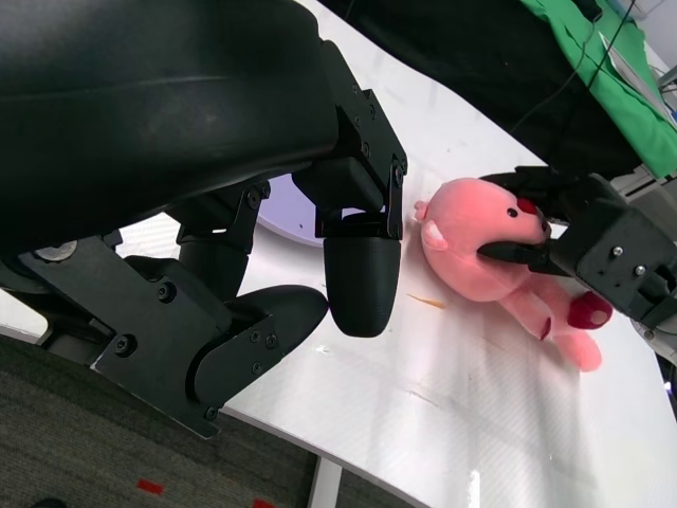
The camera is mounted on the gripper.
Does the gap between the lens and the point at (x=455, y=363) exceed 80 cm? No.
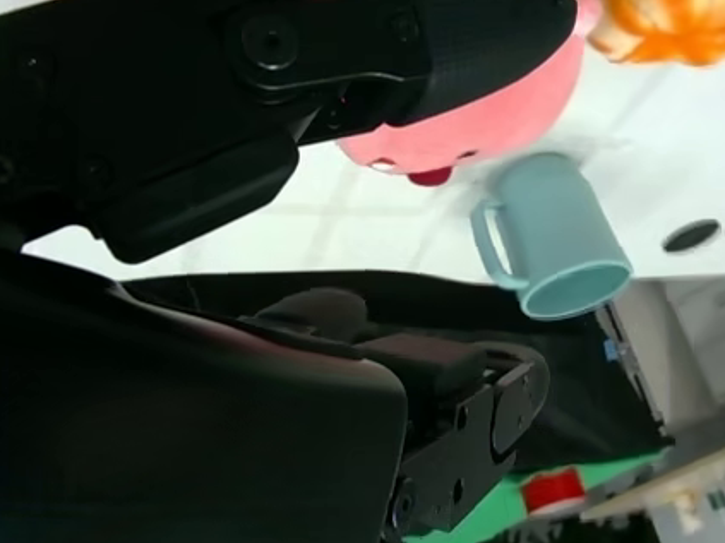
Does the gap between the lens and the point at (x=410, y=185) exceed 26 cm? Yes.
